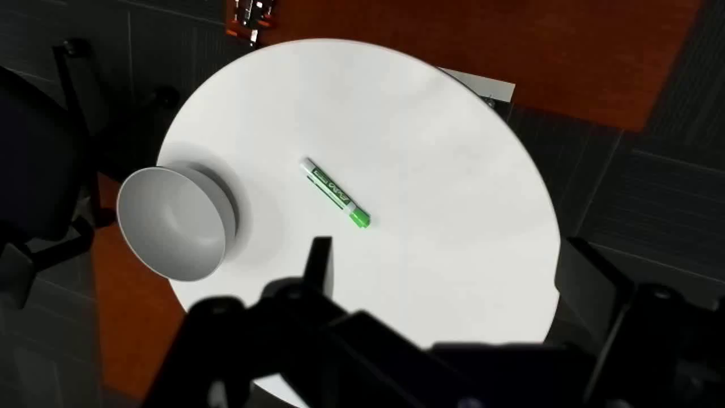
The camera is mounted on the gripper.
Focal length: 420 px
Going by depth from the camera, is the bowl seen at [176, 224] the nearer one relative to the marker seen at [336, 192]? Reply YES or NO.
NO.

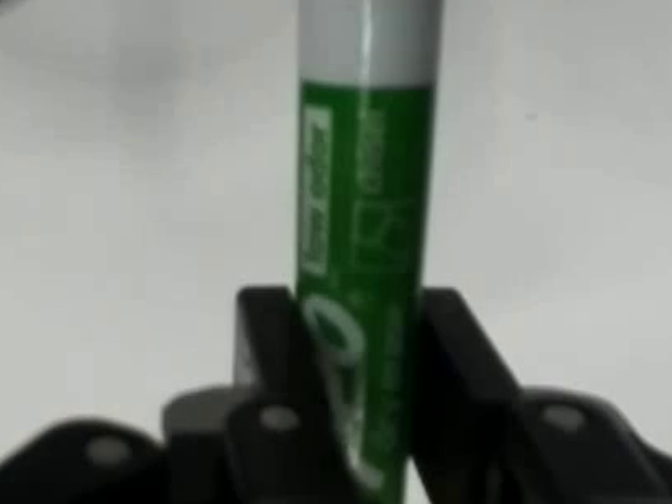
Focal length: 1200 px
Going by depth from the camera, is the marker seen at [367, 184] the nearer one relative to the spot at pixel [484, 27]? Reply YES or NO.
YES.

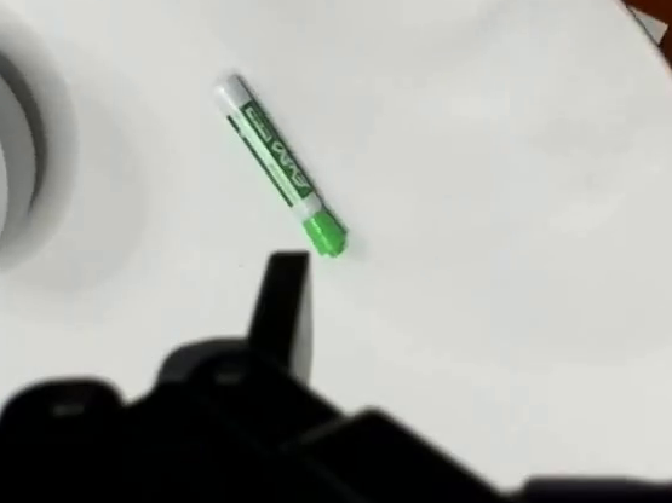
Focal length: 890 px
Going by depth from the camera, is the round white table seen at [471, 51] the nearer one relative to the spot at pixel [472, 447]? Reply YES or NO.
YES.

